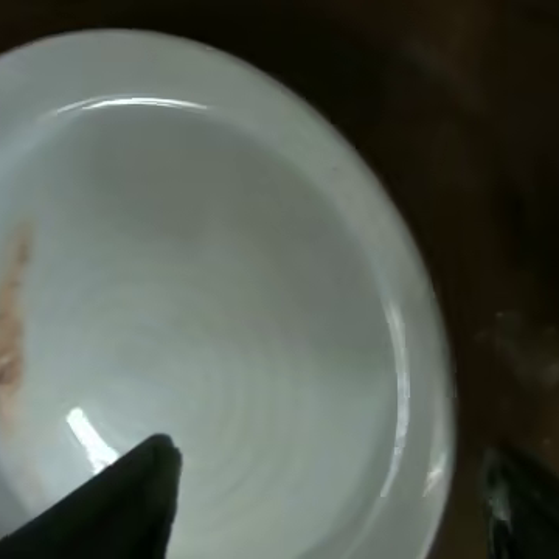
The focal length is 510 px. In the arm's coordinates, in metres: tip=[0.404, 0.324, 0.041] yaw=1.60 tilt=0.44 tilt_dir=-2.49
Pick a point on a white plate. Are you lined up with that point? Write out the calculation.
White plate: at (225, 297)
Spot straight below the gripper: (372, 388)
Offset right in the picture ≈ -0.045 m
Offset up in the picture ≈ 0.024 m
Picture right, in the arm's axes = (cos(yaw), sin(yaw)) = (cos(1.60), sin(1.60)) = (-0.029, 1.000)
Picture up, in the arm's axes = (-sin(yaw), cos(yaw)) = (-1.000, -0.029)
Move = offset right * picture right + offset up * picture up = -0.045 * (-0.029, 1.000) + 0.024 * (-1.000, -0.029) = (-0.023, -0.046) m
New position = tip + move = (0.404, 0.324) + (-0.023, -0.046) = (0.381, 0.278) m
Length of the move = sqrt((-0.023)^2 + (-0.046)^2) = 0.051 m
Lined up (within 0.02 m)? 0.051 >= 0.02, so no
